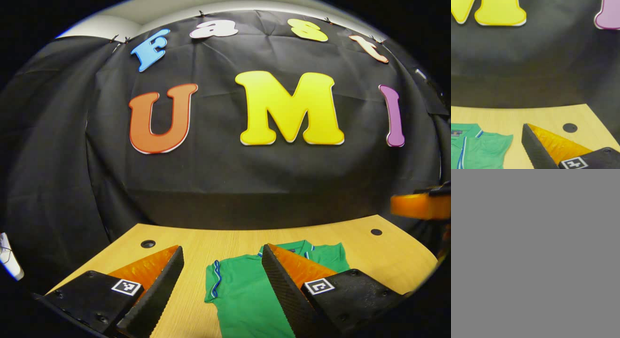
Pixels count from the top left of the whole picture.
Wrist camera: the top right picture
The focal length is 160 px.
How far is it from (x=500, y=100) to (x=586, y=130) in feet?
1.135

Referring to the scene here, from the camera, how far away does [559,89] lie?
58.1cm

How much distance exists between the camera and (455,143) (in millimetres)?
375

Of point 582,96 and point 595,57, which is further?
point 582,96

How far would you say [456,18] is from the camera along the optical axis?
37.2cm

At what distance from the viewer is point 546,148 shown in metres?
0.111

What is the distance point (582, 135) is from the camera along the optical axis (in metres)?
0.503

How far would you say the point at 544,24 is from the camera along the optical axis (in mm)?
423

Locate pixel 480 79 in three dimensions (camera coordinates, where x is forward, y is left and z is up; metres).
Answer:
(0.486, 0.180, 0.015)

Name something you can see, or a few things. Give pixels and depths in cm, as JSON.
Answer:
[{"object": "wooden table", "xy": [541, 112], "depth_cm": 61.0}]

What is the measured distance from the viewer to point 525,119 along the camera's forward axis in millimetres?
558

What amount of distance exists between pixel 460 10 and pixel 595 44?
1.482 feet

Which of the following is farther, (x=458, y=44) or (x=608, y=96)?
(x=608, y=96)

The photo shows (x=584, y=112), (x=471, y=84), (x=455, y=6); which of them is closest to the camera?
(x=455, y=6)

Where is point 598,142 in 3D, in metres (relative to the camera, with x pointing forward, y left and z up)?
(0.469, -0.231, -0.228)

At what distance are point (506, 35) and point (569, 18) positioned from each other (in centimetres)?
20.2

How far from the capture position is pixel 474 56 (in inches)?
17.13

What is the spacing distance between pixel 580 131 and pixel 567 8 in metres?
0.452
